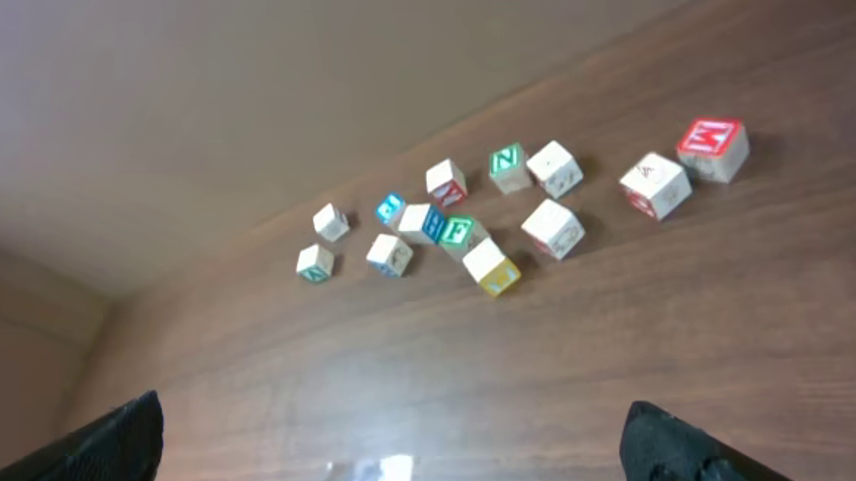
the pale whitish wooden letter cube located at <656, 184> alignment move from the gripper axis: right: 7.1 in, down: 1.0 in
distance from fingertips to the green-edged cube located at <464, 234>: 13.0 in
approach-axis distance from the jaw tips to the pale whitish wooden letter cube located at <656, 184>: 9.7 in
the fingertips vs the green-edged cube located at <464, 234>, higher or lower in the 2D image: lower
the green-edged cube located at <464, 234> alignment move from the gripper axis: right: 2.4 in, down: 3.6 in
